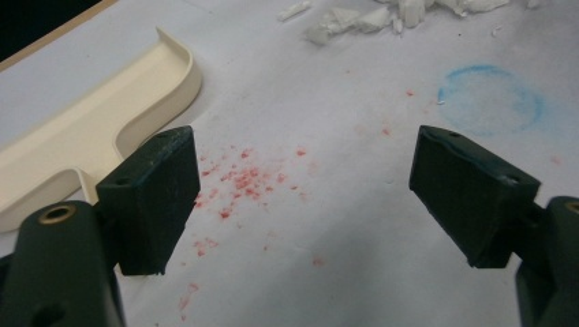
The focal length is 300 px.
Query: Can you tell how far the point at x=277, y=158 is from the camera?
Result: roughly 162 millimetres
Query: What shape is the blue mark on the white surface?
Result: A rough ring
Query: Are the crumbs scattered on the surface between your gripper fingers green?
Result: No, the crumbs between the fingers are red.
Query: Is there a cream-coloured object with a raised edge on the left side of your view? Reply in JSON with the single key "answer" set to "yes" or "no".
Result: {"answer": "yes"}
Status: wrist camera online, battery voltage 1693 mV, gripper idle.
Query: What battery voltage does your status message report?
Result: 1693 mV
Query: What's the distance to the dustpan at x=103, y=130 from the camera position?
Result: roughly 213 millimetres
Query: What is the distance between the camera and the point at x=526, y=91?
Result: roughly 146 millimetres
